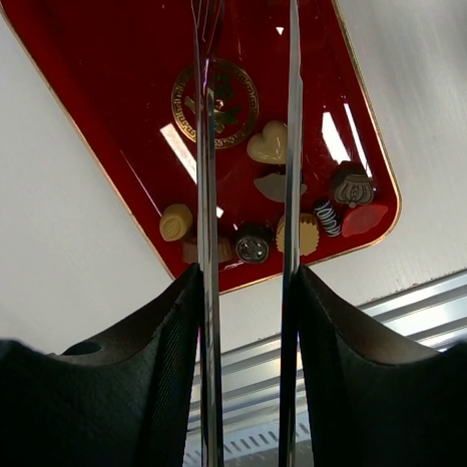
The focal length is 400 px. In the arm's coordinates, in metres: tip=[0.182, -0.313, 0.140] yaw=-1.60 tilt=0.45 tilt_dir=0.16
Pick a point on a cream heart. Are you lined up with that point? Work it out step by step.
Cream heart: pixel (268, 146)
Where the gripper would land: (265, 183)
Offset right in the picture ≈ 0.001 m
Offset up in the picture ≈ 0.023 m
Picture right, in the arm's axes = (cos(yaw), sin(yaw)) = (cos(-1.60), sin(-1.60)) = (-0.029, -1.000)
Picture up, in the arm's axes = (-sin(yaw), cos(yaw)) = (1.000, -0.029)
Move = offset right * picture right + offset up * picture up = 0.001 * (-0.029, -1.000) + 0.023 * (1.000, -0.029) = (0.023, -0.002) m
Goal = tip + move = (0.182, -0.313) + (0.023, -0.002) = (0.205, -0.315) m
Length of the move = sqrt(0.023^2 + (-0.002)^2) = 0.023 m
Lined up (within 0.02 m)? 0.023 >= 0.02, so no
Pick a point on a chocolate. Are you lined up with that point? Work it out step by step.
Chocolate: pixel (254, 237)
Where the gripper would land: (265, 183)
Offset right in the picture ≈ -0.007 m
Offset up in the picture ≈ -0.038 m
Picture right, in the arm's axes = (cos(yaw), sin(yaw)) = (cos(-1.60), sin(-1.60)) = (-0.029, -1.000)
Picture up, in the arm's axes = (-sin(yaw), cos(yaw)) = (1.000, -0.029)
Move = offset right * picture right + offset up * picture up = -0.007 * (-0.029, -1.000) + (-0.038) * (1.000, -0.029) = (-0.038, 0.008) m
Goal = tip + move = (0.182, -0.313) + (-0.038, 0.008) = (0.144, -0.305) m
Length of the move = sqrt((-0.038)^2 + 0.008^2) = 0.039 m
Lined up (within 0.02 m)? 0.039 >= 0.02, so no
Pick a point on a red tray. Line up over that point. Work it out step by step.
Red tray: pixel (111, 48)
Where the gripper would land: (265, 183)
Offset right in the picture ≈ -0.094 m
Offset up in the picture ≈ 0.078 m
Picture right, in the arm's axes = (cos(yaw), sin(yaw)) = (cos(-1.60), sin(-1.60)) = (-0.029, -1.000)
Picture up, in the arm's axes = (-sin(yaw), cos(yaw)) = (1.000, -0.029)
Move = offset right * picture right + offset up * picture up = -0.094 * (-0.029, -1.000) + 0.078 * (1.000, -0.029) = (0.081, 0.092) m
Goal = tip + move = (0.182, -0.313) + (0.081, 0.092) = (0.263, -0.221) m
Length of the move = sqrt(0.081^2 + 0.092^2) = 0.123 m
Lined up before the move (within 0.02 m)? 0.123 >= 0.02, so no
